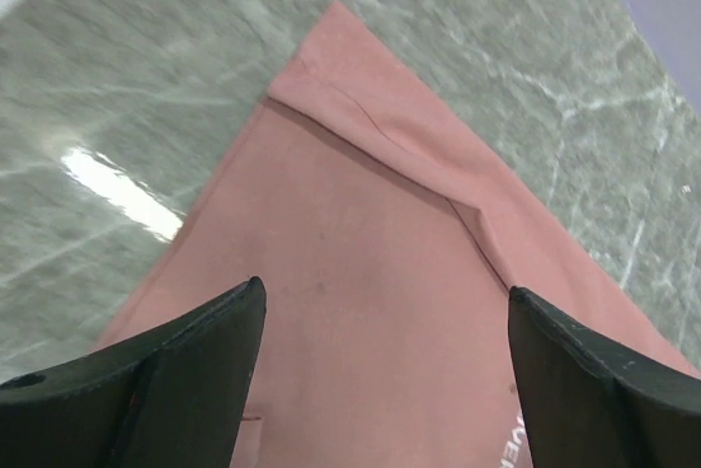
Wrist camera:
[request] What about the pink cloth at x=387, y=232, within 0.094 metres of the jaw tips?
[reply] Nope
